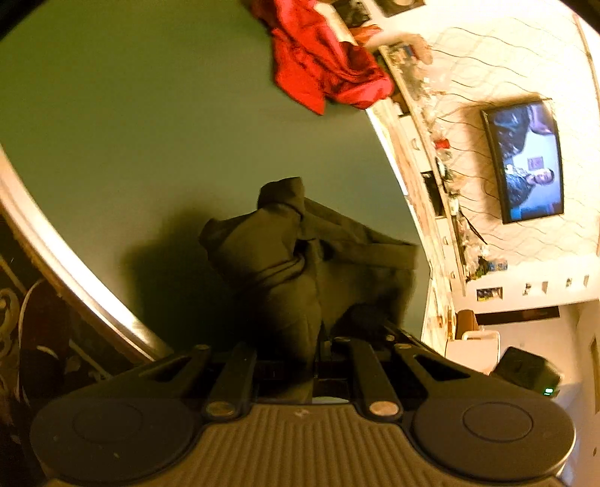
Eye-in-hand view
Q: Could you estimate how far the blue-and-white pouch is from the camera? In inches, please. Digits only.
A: Blue-and-white pouch not found
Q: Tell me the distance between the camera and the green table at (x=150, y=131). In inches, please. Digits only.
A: 6.2
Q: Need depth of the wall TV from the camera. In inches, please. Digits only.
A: 63.4
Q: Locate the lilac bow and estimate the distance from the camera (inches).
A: No lilac bow in view
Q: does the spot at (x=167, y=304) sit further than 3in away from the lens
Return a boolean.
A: True
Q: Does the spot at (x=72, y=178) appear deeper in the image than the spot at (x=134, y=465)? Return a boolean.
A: True
